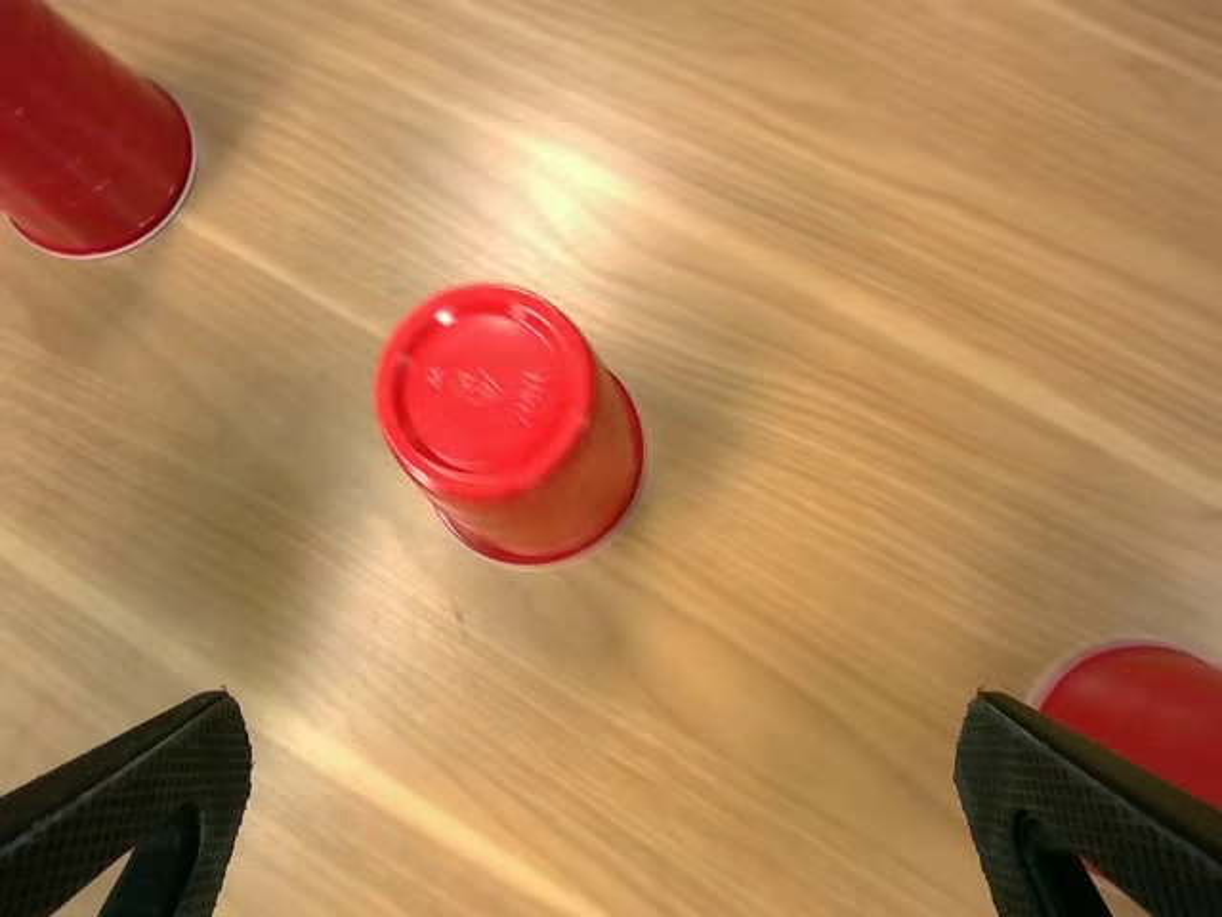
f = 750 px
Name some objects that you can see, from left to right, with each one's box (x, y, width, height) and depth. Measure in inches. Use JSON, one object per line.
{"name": "red plastic cup", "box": [0, 0, 195, 258], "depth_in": 12.0}
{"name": "red plastic cup", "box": [376, 285, 267, 280], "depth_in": 8.2}

